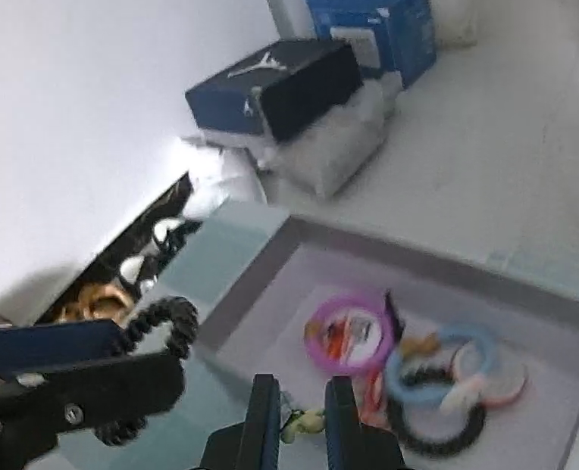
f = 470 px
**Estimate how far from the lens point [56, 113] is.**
about 86.3cm

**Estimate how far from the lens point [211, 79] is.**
about 110.1cm

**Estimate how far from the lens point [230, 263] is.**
about 34.3cm

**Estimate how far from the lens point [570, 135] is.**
about 98.0cm

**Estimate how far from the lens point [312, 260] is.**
about 28.5cm

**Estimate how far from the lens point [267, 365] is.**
about 26.8cm

